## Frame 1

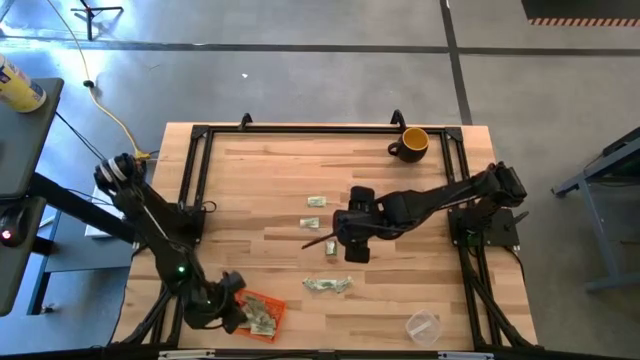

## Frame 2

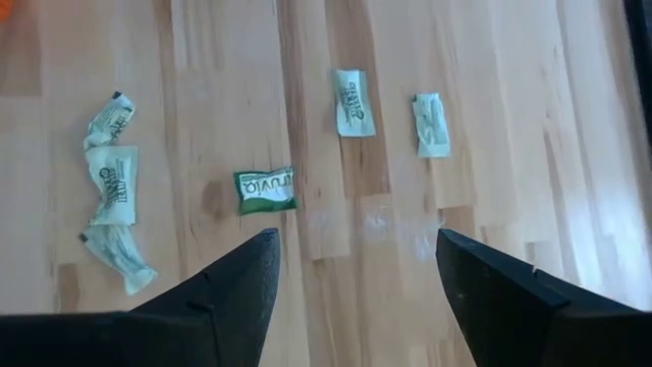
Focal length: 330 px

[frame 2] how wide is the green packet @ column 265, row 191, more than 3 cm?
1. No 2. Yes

2

